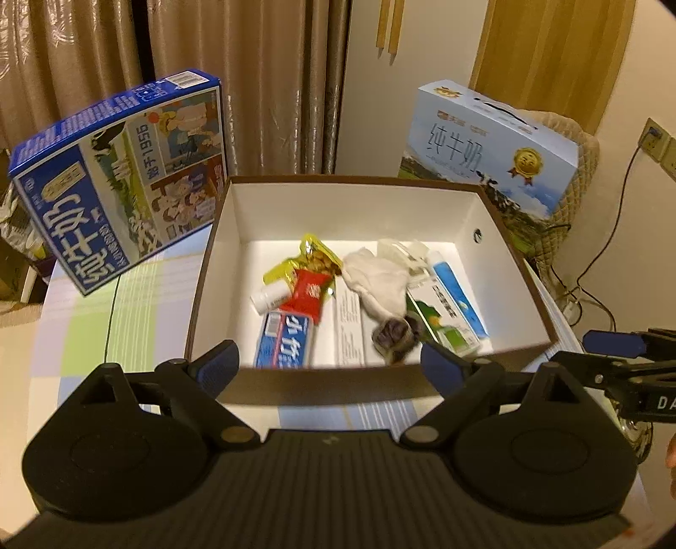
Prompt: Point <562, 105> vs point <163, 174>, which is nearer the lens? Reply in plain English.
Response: Point <163, 174> is closer.

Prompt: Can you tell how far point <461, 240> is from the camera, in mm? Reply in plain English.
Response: Point <461, 240> sits about 462mm away.

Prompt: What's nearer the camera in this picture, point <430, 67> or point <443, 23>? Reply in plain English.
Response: Point <443, 23>, by the look of it.

